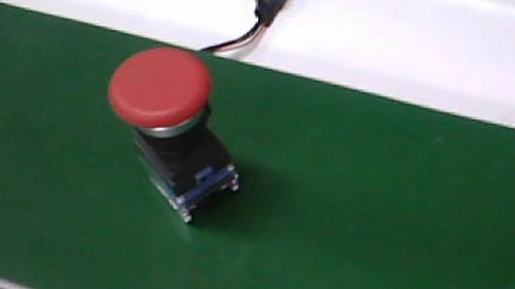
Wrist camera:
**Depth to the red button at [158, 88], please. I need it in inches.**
I'd say 9.9 in.

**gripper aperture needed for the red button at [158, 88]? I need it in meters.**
Around 0.035 m across.

